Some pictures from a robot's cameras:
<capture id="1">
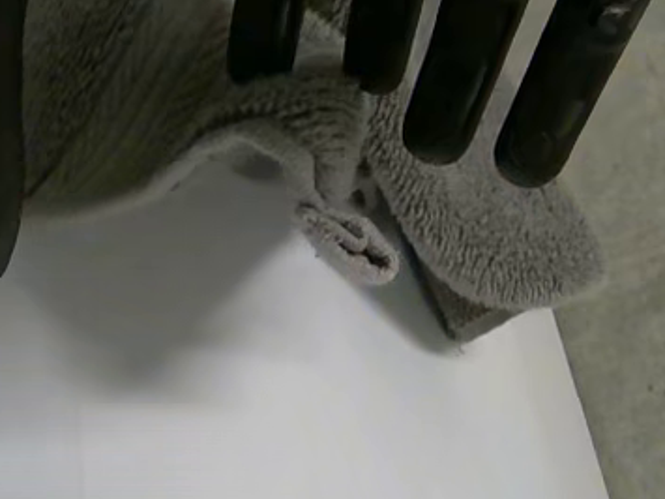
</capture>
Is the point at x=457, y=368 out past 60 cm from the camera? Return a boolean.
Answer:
False
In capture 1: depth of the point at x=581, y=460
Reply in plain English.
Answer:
Maybe 57.0 cm.
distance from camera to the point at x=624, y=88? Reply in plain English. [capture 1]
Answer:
The camera is 67.0 cm from the point at x=624, y=88.
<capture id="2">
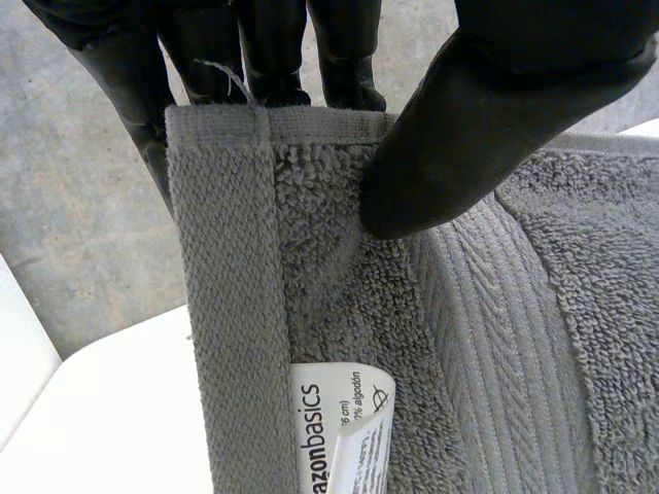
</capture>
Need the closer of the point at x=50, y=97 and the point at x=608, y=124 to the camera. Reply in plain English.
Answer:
The point at x=50, y=97 is in front.
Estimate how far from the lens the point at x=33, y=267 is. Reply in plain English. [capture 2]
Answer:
The depth is 53.9 cm.
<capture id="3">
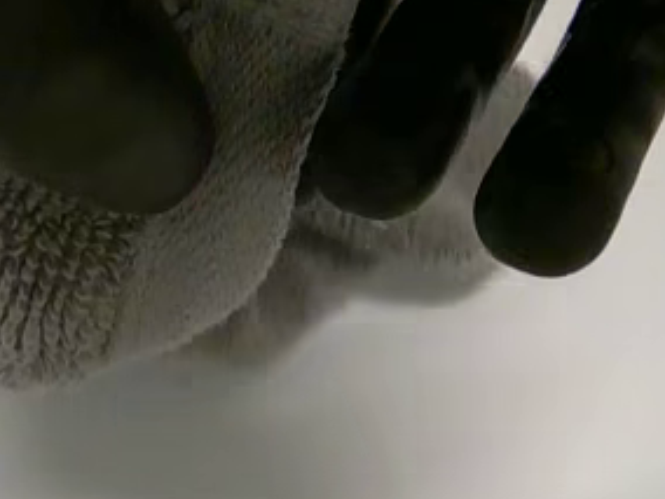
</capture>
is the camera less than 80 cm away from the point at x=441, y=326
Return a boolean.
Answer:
True
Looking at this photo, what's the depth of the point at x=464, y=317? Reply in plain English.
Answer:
Roughly 37.3 cm from the viewpoint.
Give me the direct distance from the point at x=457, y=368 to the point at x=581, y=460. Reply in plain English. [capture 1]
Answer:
That's roughly 18.3 cm.
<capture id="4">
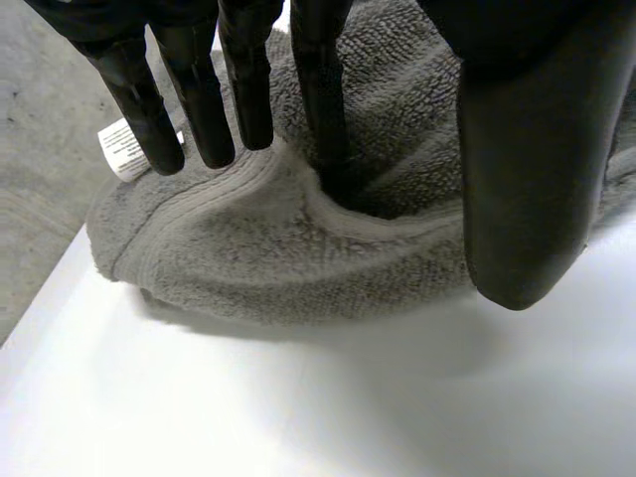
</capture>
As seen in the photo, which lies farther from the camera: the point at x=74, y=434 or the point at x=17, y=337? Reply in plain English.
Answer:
The point at x=17, y=337 is the more distant one.
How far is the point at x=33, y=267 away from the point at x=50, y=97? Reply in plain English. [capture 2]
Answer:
Somewhere around 22.4 cm.
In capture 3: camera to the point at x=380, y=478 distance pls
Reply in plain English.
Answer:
Its depth is about 31.0 cm.
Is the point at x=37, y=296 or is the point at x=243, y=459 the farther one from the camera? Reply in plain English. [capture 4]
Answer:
It's the point at x=37, y=296.
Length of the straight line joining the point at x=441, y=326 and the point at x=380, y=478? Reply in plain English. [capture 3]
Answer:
I'd say 7.6 cm.
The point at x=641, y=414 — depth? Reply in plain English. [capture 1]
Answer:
Its depth is about 60.3 cm.
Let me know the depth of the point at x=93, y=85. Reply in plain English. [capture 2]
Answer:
Approximately 52.5 cm.
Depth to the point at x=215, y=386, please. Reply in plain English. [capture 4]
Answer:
Close to 26.9 cm.
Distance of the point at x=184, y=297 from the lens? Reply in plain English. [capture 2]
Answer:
About 61.3 cm from the camera.
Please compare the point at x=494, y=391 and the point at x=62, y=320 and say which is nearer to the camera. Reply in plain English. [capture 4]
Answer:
The closer one is the point at x=494, y=391.
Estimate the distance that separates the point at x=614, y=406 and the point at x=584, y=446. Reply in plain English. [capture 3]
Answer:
About 2.8 cm, straight-line.
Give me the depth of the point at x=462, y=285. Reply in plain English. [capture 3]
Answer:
Close to 37.8 cm.
